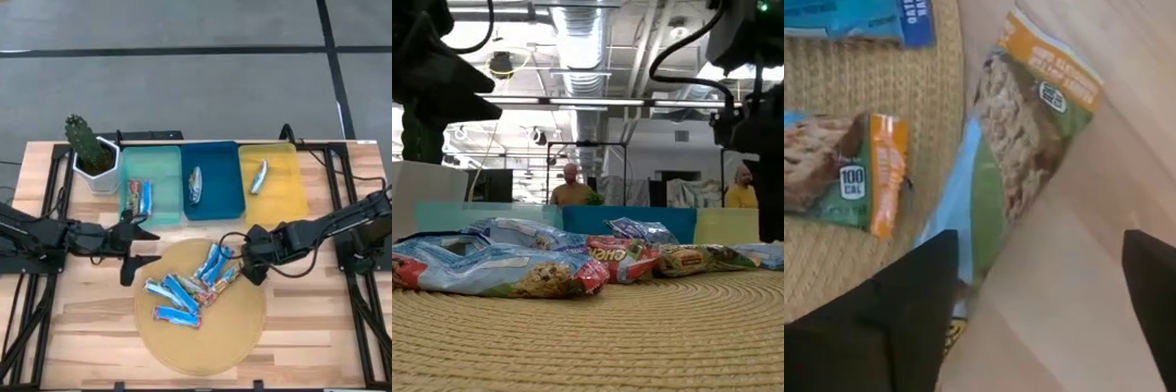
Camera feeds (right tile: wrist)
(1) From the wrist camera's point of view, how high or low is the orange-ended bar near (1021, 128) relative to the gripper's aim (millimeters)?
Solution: 30 mm up
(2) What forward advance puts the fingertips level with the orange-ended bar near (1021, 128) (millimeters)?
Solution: 11 mm
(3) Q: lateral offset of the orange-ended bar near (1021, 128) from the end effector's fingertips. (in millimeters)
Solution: 6 mm left
